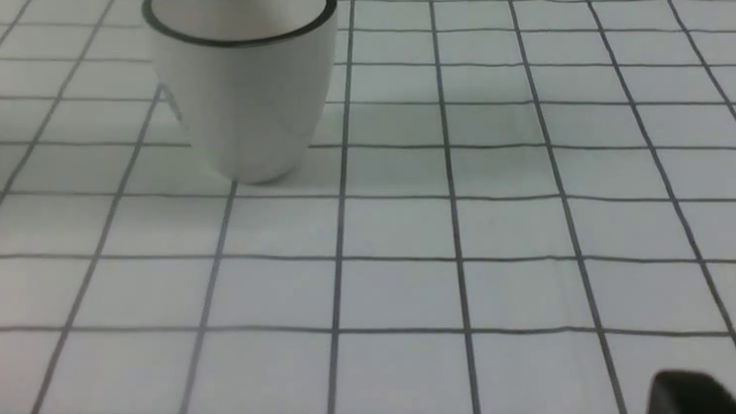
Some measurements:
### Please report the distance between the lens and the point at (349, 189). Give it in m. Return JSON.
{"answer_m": 0.386}

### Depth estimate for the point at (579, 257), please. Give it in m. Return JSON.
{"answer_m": 0.348}

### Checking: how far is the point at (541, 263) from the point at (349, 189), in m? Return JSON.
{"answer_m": 0.091}

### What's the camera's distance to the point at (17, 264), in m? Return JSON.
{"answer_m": 0.349}

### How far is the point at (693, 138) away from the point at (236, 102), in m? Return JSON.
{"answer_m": 0.215}

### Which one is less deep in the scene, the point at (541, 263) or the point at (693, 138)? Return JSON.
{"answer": "point at (541, 263)"}

